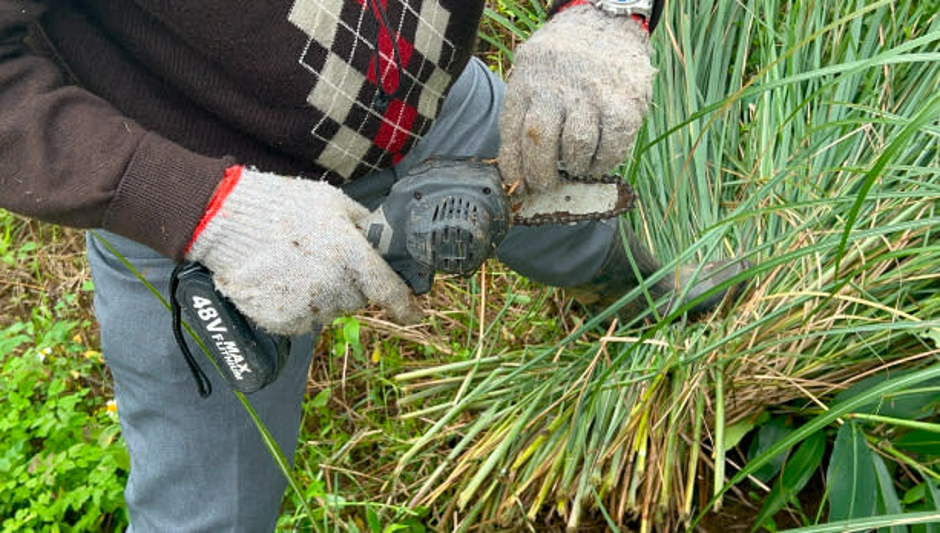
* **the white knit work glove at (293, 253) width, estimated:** 11.7 centimetres
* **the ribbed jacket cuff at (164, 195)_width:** 7.7 centimetres
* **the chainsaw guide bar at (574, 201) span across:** 3.9 centimetres
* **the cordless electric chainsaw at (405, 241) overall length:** 35.8 centimetres
